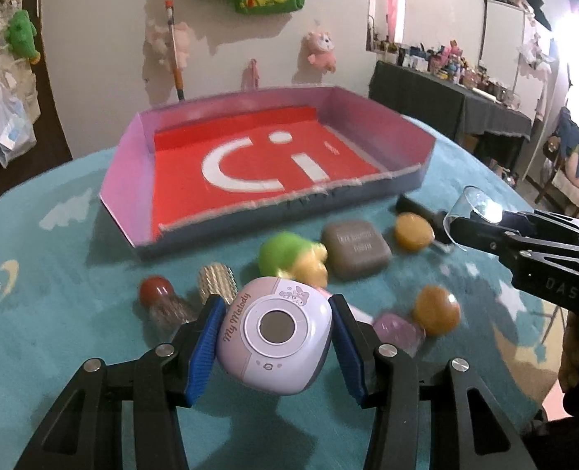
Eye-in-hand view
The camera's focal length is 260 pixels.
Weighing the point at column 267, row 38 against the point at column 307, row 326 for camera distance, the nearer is the point at column 307, row 326.
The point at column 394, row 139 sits two hundred ninety-two millimetres from the camera.
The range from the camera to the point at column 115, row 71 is eight hundred thirteen millimetres.
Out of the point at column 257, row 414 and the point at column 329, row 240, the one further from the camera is the point at column 329, row 240.
